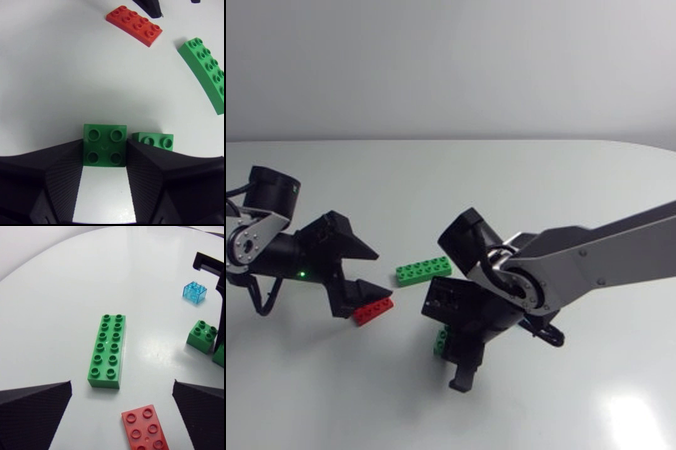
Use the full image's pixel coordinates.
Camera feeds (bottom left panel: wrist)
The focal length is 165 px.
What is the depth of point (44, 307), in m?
0.279
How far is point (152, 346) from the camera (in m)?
0.202
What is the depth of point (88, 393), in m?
0.170
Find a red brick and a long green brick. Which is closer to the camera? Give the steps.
Red brick: at (146, 441), depth ≈ 12.5 cm
Long green brick: at (108, 349), depth ≈ 18.1 cm
Compare the depths: 12.5 < 18.1
Closer to the camera: red brick
